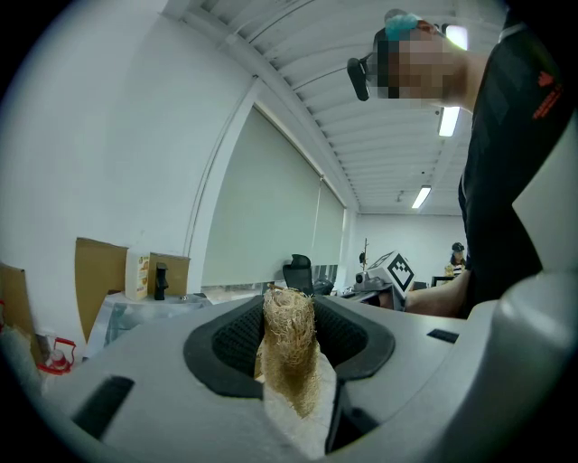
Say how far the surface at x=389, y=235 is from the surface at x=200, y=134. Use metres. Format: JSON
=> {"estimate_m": 4.93}
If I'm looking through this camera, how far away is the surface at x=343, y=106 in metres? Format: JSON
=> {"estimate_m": 1.36}
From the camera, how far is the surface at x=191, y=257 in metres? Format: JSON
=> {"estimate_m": 0.67}
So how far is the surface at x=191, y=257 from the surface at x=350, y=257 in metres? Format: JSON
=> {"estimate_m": 4.16}
